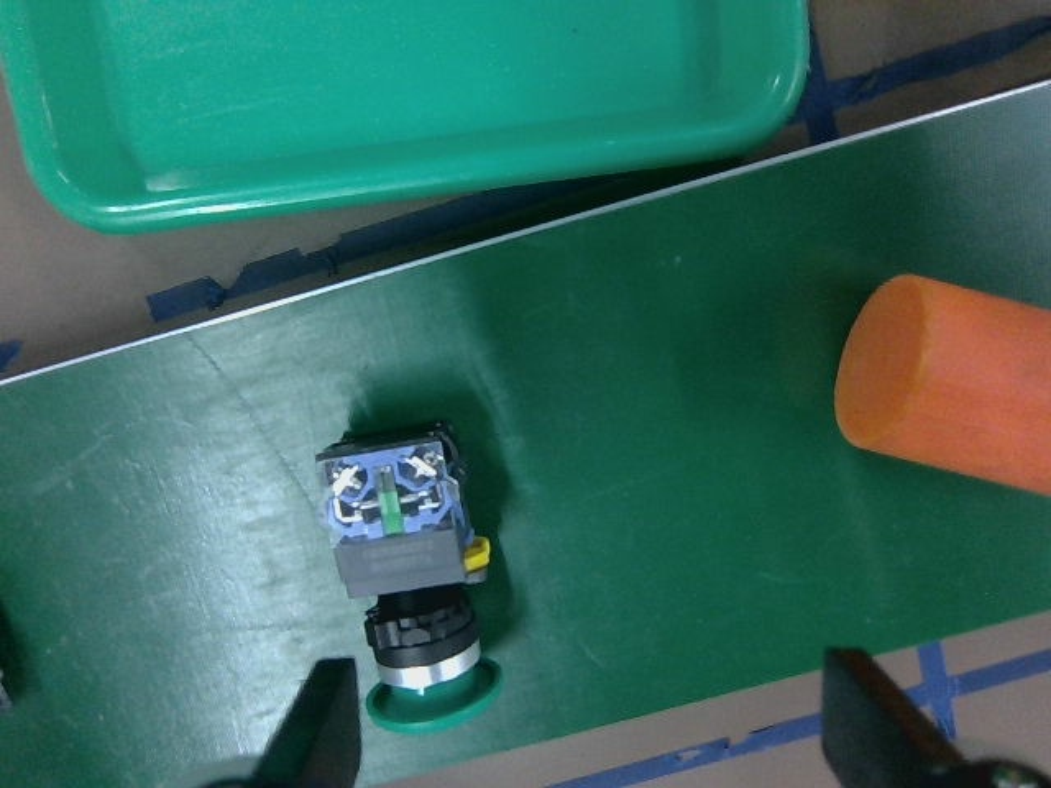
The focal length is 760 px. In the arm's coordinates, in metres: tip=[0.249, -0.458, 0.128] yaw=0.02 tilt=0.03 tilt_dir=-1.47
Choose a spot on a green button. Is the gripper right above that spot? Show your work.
Green button: at (403, 567)
Where the gripper would land: (569, 560)
Gap right in the picture ~ -0.045 m
Gap up in the picture ~ 0.007 m
Picture right, in the arm's axes = (cos(yaw), sin(yaw)) = (cos(0.02), sin(0.02)) = (1.000, 0.020)
Picture up, in the arm's axes = (-sin(yaw), cos(yaw)) = (-0.020, 1.000)
Move = gap right * picture right + gap up * picture up = -0.045 * (1.000, 0.020) + 0.007 * (-0.020, 1.000) = (-0.045, 0.006) m
Target = tip + move = (0.249, -0.458) + (-0.045, 0.006) = (0.204, -0.452) m
Length of the move = sqrt((-0.045)**2 + 0.006**2) = 0.045 m
Lined up (within 0.02 m)? 0.045 >= 0.02, so no
